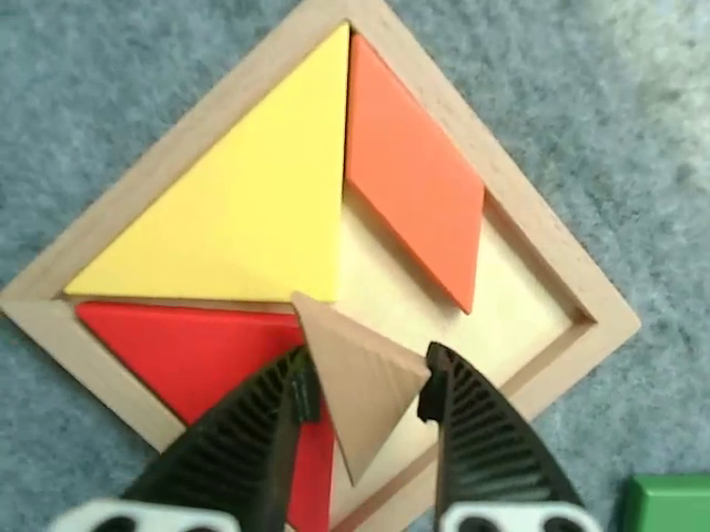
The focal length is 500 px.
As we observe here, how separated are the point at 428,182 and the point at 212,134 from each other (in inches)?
2.15

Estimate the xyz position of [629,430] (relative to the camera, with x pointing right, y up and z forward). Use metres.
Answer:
(0.079, -0.050, 0.152)

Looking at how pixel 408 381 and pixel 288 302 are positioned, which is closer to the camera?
pixel 408 381

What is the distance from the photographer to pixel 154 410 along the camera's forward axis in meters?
0.135

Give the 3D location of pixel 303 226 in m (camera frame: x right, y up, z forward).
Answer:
(-0.016, 0.010, 0.127)

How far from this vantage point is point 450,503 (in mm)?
77

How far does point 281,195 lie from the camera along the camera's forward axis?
0.410 ft

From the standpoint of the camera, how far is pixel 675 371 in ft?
0.492

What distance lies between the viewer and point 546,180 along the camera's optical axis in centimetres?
13.8

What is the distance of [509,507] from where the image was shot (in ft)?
0.245

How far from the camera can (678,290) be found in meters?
0.146

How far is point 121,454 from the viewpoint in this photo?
145 mm

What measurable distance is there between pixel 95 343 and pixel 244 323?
0.039 m

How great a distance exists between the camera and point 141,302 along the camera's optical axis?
0.427 ft

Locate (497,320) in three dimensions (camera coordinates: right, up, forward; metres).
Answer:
(0.037, -0.015, 0.143)

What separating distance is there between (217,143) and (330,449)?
0.085m

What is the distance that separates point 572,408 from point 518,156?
76 mm

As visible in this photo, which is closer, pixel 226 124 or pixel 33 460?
pixel 226 124

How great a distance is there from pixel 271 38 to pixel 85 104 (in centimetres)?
5.1

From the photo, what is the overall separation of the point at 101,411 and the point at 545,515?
0.122 meters
